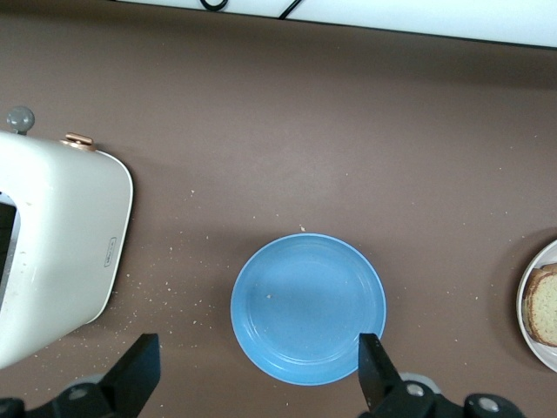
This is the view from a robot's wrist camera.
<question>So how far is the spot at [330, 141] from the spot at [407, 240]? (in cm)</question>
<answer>I'd say 16.8 centimetres.</answer>
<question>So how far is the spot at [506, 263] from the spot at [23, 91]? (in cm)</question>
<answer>I'd say 68.7 centimetres.</answer>
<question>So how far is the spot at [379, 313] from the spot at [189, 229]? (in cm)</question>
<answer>I'd say 27.4 centimetres.</answer>
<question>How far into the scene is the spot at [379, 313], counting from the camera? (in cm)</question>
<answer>43.3 centimetres from the camera.</answer>
